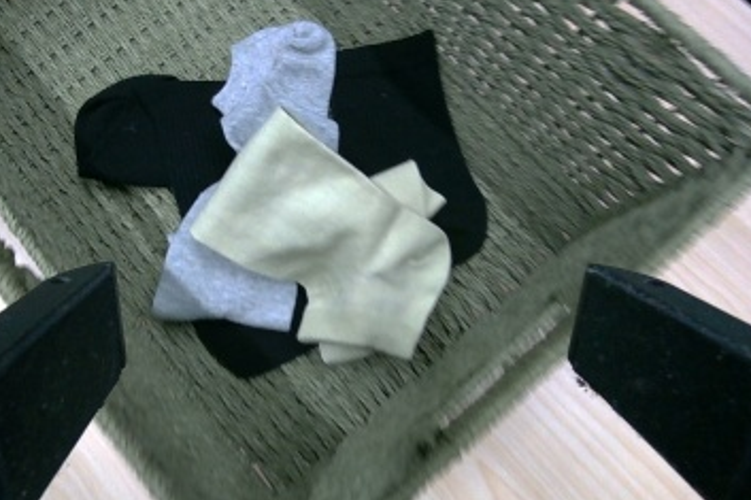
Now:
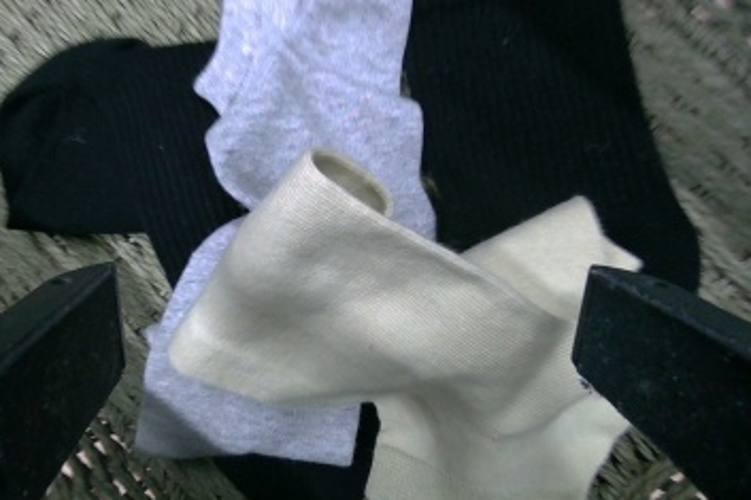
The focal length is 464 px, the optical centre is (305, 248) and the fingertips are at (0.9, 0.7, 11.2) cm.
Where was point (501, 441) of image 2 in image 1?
[371, 278]
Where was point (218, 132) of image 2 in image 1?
[227, 118]
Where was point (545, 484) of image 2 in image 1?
[398, 317]
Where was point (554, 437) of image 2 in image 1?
[402, 287]
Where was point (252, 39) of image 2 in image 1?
[247, 79]
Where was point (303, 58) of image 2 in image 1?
[274, 91]
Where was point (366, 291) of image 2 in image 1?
[302, 182]
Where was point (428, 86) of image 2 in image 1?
[342, 114]
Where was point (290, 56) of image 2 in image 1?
[267, 89]
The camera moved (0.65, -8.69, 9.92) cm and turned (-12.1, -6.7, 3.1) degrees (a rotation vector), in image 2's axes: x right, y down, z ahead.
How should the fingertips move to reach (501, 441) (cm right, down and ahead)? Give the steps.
Match in image 1: (371, 278)
Lens distortion: small
Without the rotation = (371, 278) rotated by (12.1, 6.7, -3.1) degrees = (428, 174)
Shift in y = 174 - 441 = -267 px
Pixels from centre = 174 - 248 = -74 px
Depth = (focal length * move down - pixels from centre * move ahead) / shift = (464 * (-8.69) - (-74) * 9.92) / (-267) = (-4032.16 - (-734.08)) / (-267) = -3298.08 / (-267) = 12.4 cm
Right of the camera = (x - centre x) * depth / focal length = (501 - 305) * 12.4 / 464 = 5.2 cm
Down from the camera = (y - centre y) * depth / focal length = (441 - 248) * 12.4 / 464 = 5.2 cm
Offset = (right, down, depth) - fingertips = (5.2, 5.2, 12.4) - (0.9, 0.7, 11.2) = (4.3, 4.5, 1.2) cm
Would the fingertips close on that exact spot? no
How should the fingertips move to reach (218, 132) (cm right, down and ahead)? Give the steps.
Match in image 1: (227, 118)
Lens distortion: small
Without the rotation = (227, 118) rotated by (12.1, 6.7, -3.1) degrees = (268, 10)
Shift in y = 10 - 132 = -122 px
Pixels from centre = 10 - 248 = -238 px
Depth = (focal length * move down - pixels from centre * move ahead) / shift = (464 * (-8.69) - (-238) * 9.92) / (-122) = (-4032.16 - (-2360.96)) / (-122) = -1671.2 / (-122) = 13.7 cm
Right of the camera = (x - centre x) * depth / focal length = (218 - 305) * 13.7 / 464 = -2.6 cm
Down from the camera = (y - centre y) * depth / focal length = (132 - 248) * 13.7 / 464 = -3.4 cm
Offset = (right, down, depth) - fingertips = (-2.6, -3.4, 13.7) - (0.9, 0.7, 11.2) = (-3.5, -4.1, 2.5) cm
Would the fingertips close on that exact spot? no
